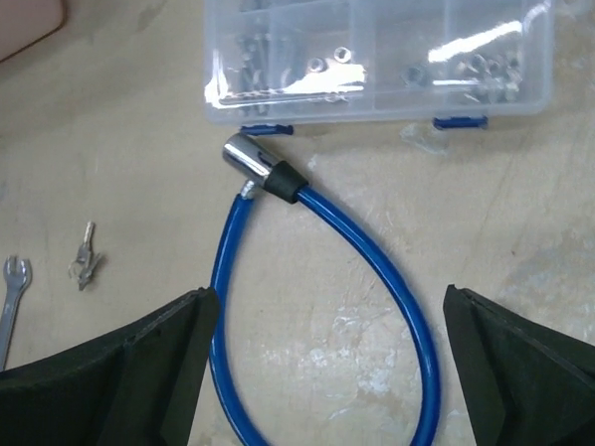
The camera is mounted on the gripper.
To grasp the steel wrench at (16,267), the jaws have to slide left.
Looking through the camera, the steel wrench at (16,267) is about 42.0 centimeters away.
